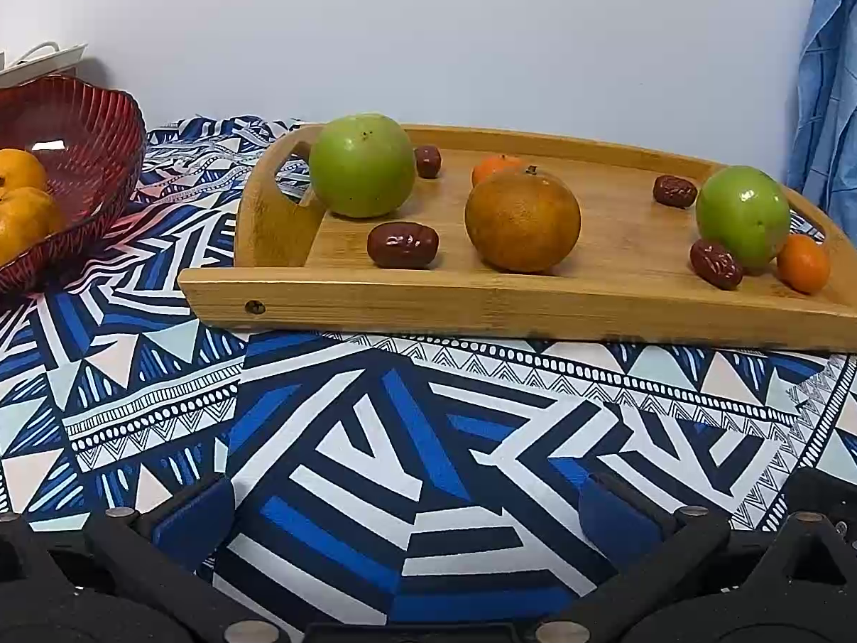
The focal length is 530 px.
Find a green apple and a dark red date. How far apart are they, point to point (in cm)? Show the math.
Green apple: at (741, 207), depth ≈ 23.0 cm
Dark red date: at (406, 246), depth ≈ 22.7 cm
Difference in the image plane ≈ 17.8 cm
Depth difference = 23.0 - 22.7 = 0.3 cm
Distance = sqrt(difference in the image plane^2 + depth difference^2) = sqrt(17.8^2 + 0.3^2) = 17.8 cm
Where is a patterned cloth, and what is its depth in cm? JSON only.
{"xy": [406, 477], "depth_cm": 16.2}
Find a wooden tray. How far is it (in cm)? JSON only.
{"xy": [583, 307], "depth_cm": 19.9}
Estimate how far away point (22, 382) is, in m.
0.194
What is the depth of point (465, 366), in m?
0.200
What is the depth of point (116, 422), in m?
0.177
